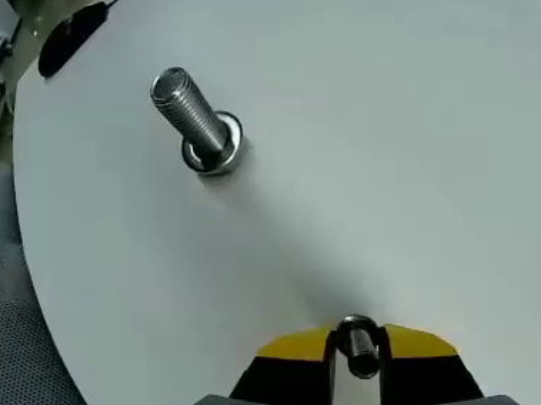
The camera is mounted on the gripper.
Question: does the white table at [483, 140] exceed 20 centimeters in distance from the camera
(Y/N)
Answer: N.

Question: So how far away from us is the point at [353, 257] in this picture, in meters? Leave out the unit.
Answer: 0.14

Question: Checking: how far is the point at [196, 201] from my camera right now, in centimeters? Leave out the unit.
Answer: 17

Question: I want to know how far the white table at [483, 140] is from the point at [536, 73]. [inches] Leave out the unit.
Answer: 4

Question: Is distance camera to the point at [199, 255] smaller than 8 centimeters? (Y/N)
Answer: N.

